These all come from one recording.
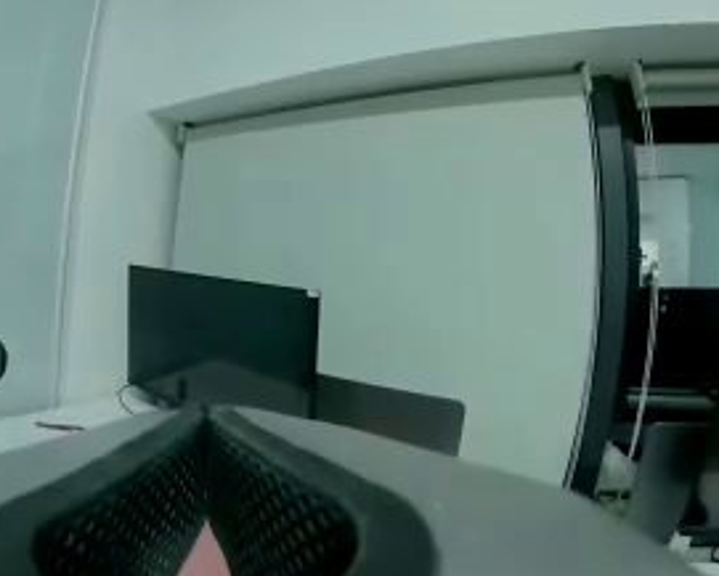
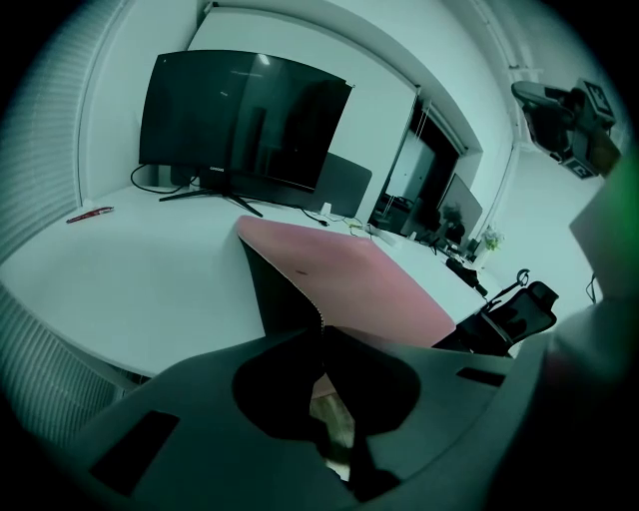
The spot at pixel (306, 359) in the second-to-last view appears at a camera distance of 834 mm.
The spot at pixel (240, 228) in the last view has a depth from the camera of 331 mm.
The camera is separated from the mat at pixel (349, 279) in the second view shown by 288 mm.
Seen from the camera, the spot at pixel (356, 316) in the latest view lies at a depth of 205 mm.
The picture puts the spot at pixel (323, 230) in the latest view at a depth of 510 mm.
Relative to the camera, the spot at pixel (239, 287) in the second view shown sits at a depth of 197 mm.
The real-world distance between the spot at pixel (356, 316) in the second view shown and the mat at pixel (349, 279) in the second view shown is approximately 92 mm.
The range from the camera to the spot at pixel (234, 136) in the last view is 328 mm.
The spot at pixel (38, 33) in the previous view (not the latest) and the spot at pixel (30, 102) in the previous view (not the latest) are 237 mm apart.
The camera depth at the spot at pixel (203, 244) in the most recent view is 242 mm.
